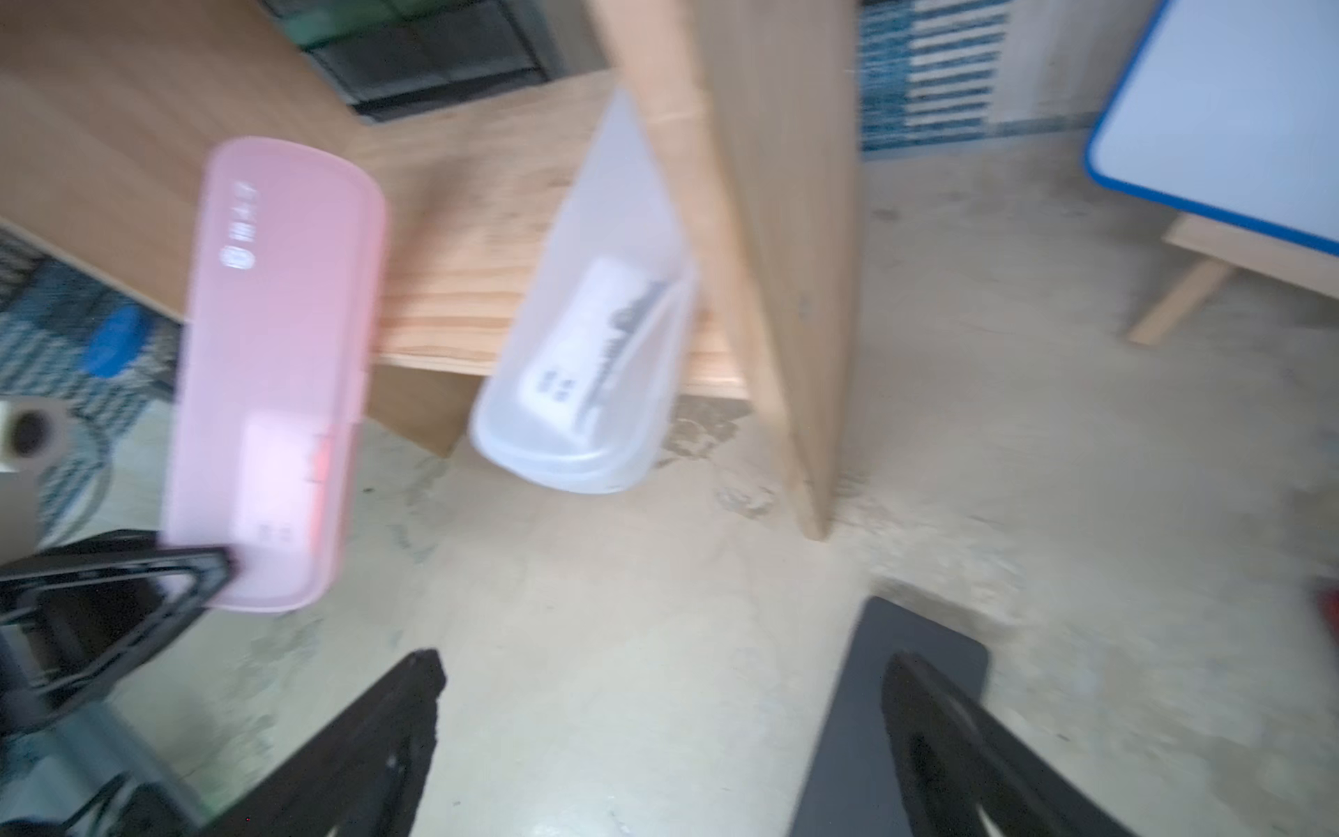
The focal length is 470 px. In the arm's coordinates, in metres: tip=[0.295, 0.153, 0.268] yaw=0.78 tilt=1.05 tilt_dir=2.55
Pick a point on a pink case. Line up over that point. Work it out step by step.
Pink case: at (290, 228)
Going straight down, the gripper lands at: (799, 715)
Gap right in the image ~ -0.191 m
Gap up in the image ~ 0.188 m
Image right, in the arm's axes = (cos(yaw), sin(yaw)) = (cos(0.78), sin(0.78)) = (0.711, 0.703)
Image up, in the arm's axes = (-sin(yaw), cos(yaw)) = (-0.703, 0.711)
Move = gap right * image right + gap up * image up = -0.191 * (0.711, 0.703) + 0.188 * (-0.703, 0.711) = (-0.268, -0.001) m
Goal = tip + move = (0.295, 0.153) + (-0.268, -0.001) = (0.027, 0.152) m
Length of the move = sqrt((-0.268)**2 + (-0.001)**2) = 0.268 m
Already lined up (within 0.02 m)? 0.268 >= 0.02, so no
